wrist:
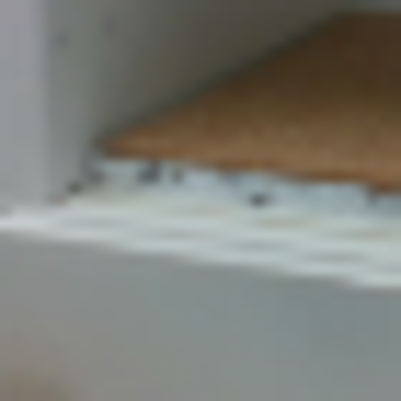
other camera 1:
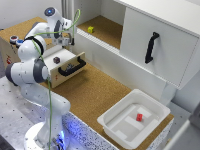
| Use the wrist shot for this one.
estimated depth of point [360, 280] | 0.326 m |
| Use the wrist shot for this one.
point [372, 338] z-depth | 0.331 m |
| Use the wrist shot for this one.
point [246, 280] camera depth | 0.342 m |
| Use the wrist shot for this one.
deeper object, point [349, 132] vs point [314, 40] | point [314, 40] |
